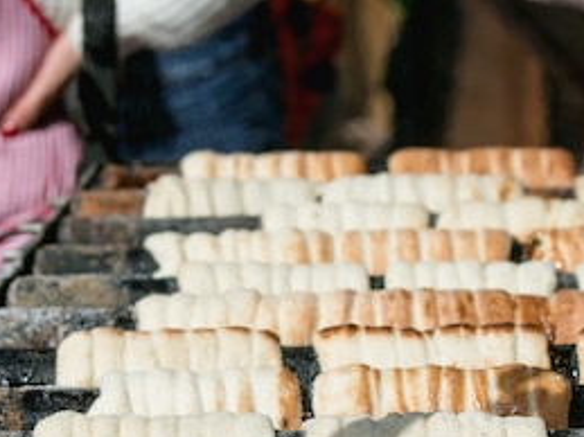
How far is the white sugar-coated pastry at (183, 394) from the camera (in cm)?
212.3
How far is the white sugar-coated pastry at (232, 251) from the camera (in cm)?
265.4
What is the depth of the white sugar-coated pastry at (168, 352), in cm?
225.6
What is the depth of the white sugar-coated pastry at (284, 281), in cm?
254.1
